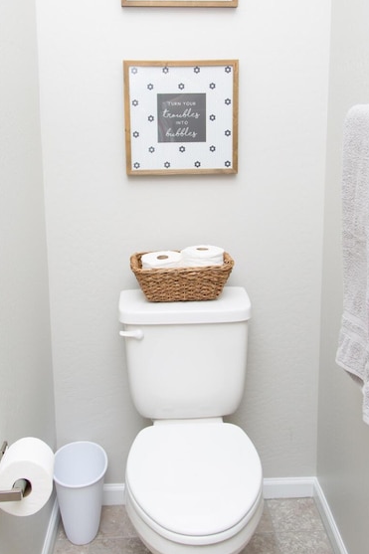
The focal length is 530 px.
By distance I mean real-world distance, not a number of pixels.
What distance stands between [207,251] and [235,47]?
64 centimetres

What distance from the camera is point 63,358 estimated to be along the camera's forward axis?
5.96ft

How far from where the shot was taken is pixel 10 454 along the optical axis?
46.2 inches

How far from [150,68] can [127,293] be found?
704 millimetres

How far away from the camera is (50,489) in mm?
1144

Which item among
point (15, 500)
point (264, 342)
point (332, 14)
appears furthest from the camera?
point (264, 342)

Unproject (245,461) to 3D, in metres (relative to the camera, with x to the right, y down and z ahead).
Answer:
(0.15, 0.46, 1.41)

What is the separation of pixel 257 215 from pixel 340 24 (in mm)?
628

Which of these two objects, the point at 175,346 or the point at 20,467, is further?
the point at 175,346

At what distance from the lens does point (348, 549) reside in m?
1.65

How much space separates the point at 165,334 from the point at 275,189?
1.91 ft

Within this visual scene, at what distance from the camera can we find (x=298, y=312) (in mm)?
1818

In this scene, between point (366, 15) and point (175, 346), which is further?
point (175, 346)

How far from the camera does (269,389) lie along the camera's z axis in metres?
1.89

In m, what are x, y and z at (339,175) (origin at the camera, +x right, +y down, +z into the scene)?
(0.47, -0.31, 1.56)

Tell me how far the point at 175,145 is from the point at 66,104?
0.36 m

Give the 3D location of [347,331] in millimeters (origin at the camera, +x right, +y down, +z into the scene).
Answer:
(380, 123, 1258)

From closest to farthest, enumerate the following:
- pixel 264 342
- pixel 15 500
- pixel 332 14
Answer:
pixel 15 500
pixel 332 14
pixel 264 342

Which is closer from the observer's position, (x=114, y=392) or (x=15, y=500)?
(x=15, y=500)

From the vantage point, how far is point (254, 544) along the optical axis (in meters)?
1.78

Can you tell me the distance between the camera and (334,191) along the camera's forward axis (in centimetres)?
162

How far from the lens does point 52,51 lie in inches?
60.6

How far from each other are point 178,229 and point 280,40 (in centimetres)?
67
